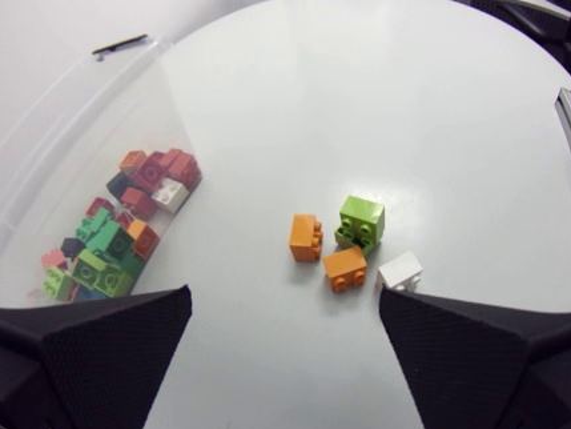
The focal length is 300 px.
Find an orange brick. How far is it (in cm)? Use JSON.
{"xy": [304, 236], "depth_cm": 25.2}
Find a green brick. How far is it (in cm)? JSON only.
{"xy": [362, 221], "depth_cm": 22.4}
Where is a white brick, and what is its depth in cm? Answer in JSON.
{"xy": [401, 272], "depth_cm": 21.8}
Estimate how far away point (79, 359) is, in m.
0.044
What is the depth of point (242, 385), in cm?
22.2
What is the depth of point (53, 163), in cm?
16.3
